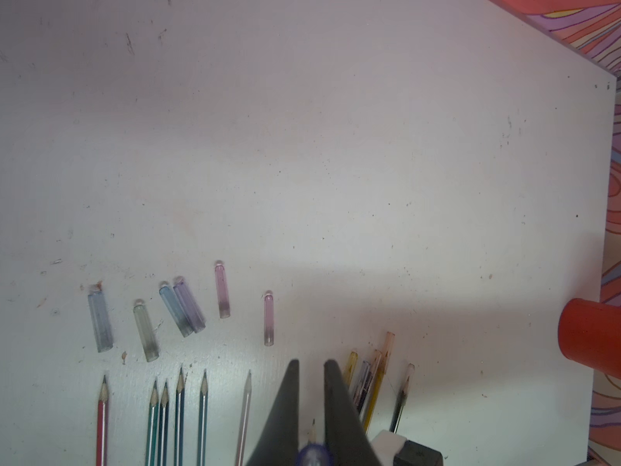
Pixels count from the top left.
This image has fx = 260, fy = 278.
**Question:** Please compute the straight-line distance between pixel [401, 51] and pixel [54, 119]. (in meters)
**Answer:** About 0.369 meters.

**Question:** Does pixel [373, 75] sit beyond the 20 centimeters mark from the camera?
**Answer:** Yes.

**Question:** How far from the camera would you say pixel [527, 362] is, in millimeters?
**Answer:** About 429 millimeters.

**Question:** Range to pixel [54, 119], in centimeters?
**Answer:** About 21.0 centimeters.

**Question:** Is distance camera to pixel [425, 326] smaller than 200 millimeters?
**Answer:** No.

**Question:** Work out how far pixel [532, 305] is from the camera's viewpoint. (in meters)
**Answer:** About 0.429 meters.

